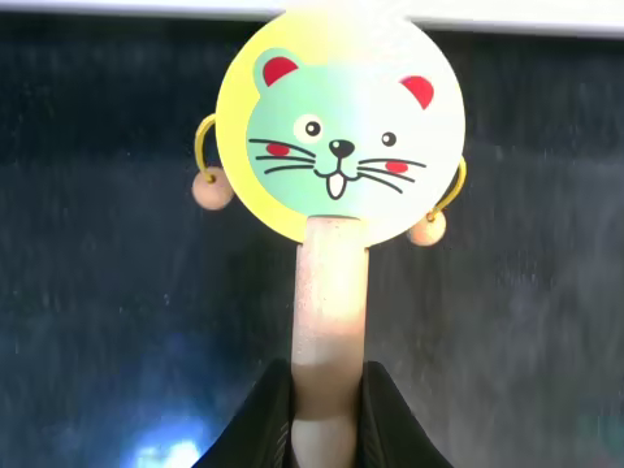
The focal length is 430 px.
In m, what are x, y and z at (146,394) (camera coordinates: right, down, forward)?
(-0.075, 0.073, 0.194)

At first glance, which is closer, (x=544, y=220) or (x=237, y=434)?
(x=237, y=434)

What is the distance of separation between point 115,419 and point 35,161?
0.13 m

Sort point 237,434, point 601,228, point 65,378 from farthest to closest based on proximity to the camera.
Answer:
point 601,228, point 65,378, point 237,434

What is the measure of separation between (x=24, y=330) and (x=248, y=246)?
10.6cm

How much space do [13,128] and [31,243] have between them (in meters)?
0.06

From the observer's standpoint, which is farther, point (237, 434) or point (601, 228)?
point (601, 228)

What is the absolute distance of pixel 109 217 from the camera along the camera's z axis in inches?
8.10

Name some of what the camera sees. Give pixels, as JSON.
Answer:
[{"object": "rattle drum", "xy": [341, 130]}]

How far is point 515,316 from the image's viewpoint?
8.93 inches

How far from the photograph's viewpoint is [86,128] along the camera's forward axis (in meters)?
0.21

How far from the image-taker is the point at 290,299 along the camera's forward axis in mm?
211

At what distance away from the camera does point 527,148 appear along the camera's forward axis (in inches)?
9.75

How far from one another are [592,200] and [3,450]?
324 millimetres

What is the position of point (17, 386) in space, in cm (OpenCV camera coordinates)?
(-12.8, 6.6, 18.6)

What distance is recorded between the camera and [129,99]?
218mm

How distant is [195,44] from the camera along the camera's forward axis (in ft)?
0.75

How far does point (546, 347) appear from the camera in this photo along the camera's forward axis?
0.23 metres
